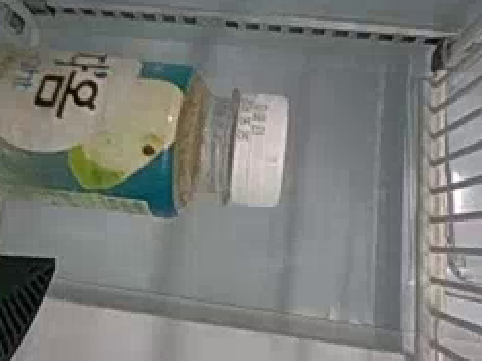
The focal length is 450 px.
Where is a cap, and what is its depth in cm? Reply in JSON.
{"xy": [263, 109], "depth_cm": 14.5}
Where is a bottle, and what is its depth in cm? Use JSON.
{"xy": [95, 130], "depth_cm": 13.7}
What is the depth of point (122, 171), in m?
0.138
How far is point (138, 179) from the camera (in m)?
0.139
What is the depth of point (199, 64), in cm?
31.9
